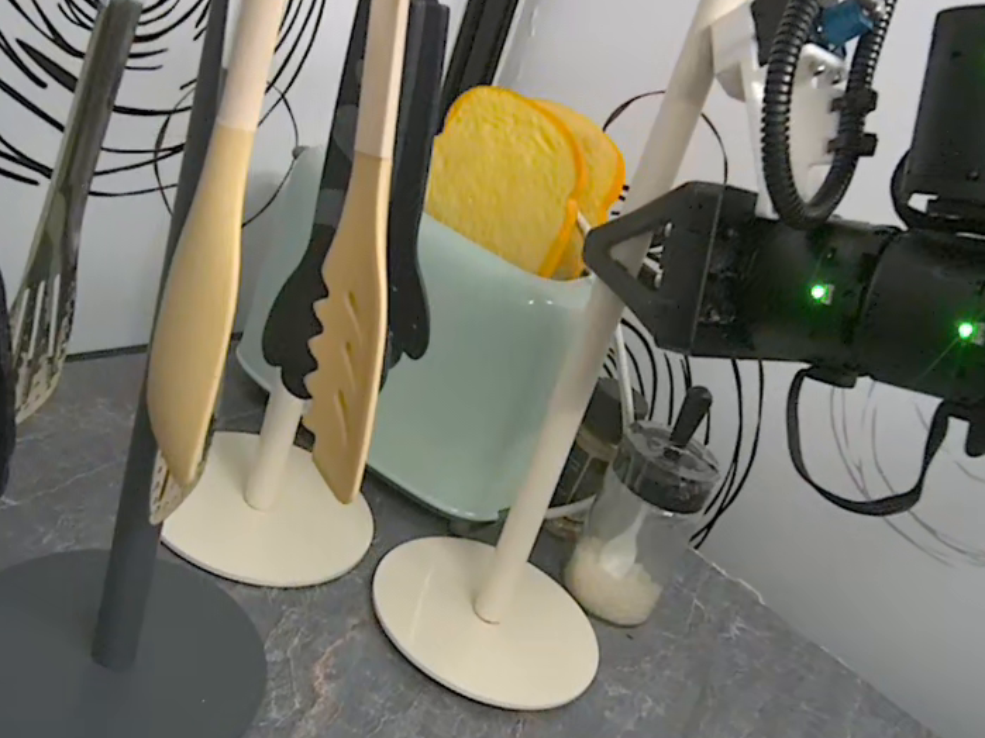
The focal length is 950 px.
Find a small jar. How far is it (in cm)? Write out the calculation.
Pixel: (630, 552)
Opposite edges: (606, 619), (693, 411)
Size in the image = √((693 - 606)² + (619 - 411)²) = 225 px
True size ≈ 13.7 cm
Distance = focal length · true size / size in the image = 950 · 13.7 / 225 = 57.8 cm
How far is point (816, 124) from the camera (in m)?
0.375
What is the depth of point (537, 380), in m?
0.577
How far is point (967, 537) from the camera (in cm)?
65.9
